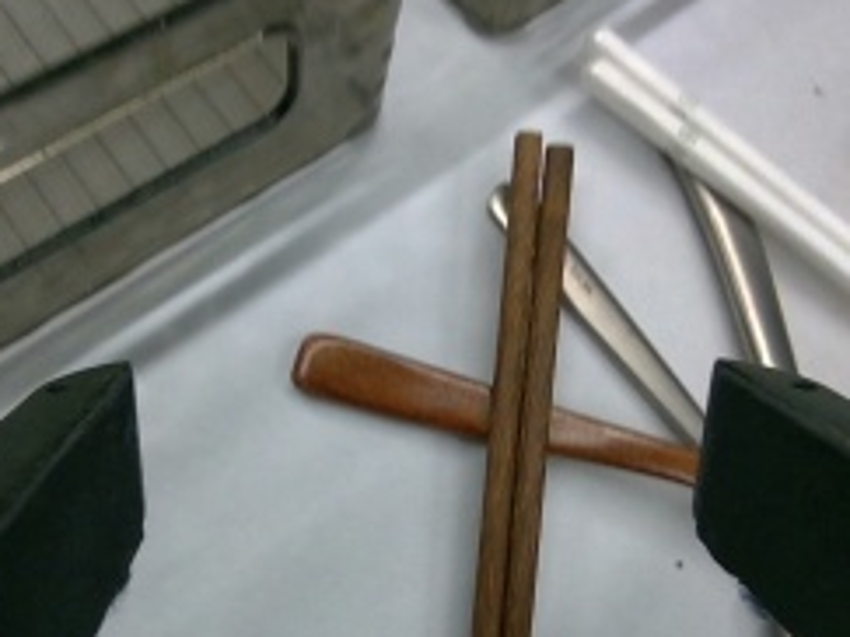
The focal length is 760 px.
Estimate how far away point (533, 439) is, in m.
0.176
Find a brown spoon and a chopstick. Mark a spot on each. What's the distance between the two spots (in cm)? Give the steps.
Brown spoon: pixel (348, 372), depth ≈ 18.4 cm
Chopstick: pixel (536, 215), depth ≈ 18.8 cm
Offset in the image plane ≈ 6.1 cm
Depth offset = 18.8 − 18.4 = 0.4 cm
Total distance = √(offset in the image plane² + depth offset²) = √(6.1² + 0.4²) = 6.1 cm
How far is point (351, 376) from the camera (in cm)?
18.4
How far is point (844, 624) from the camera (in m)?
0.076
